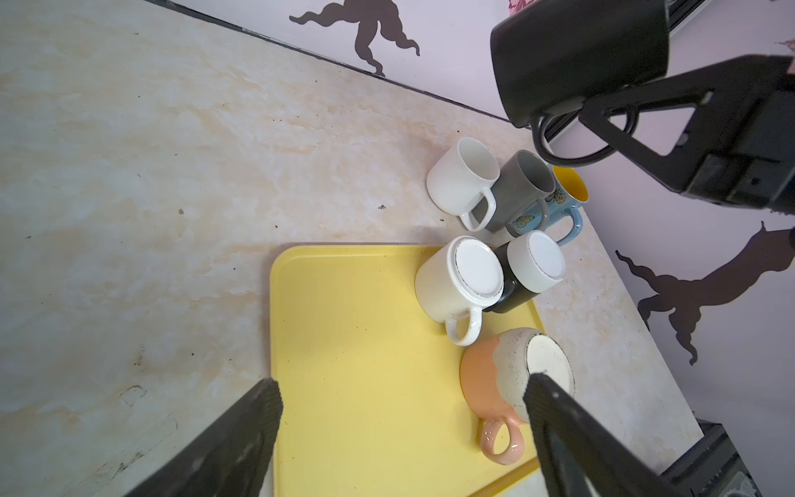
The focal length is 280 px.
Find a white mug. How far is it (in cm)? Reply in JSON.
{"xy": [459, 278], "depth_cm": 30.2}
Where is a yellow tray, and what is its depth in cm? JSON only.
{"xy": [379, 427], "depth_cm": 27.5}
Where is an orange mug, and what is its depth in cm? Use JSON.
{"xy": [501, 361], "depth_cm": 28.9}
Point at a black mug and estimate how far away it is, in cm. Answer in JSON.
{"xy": [572, 49], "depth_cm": 17.9}
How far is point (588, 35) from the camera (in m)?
0.173
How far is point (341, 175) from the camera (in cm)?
40.1
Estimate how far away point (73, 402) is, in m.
0.199
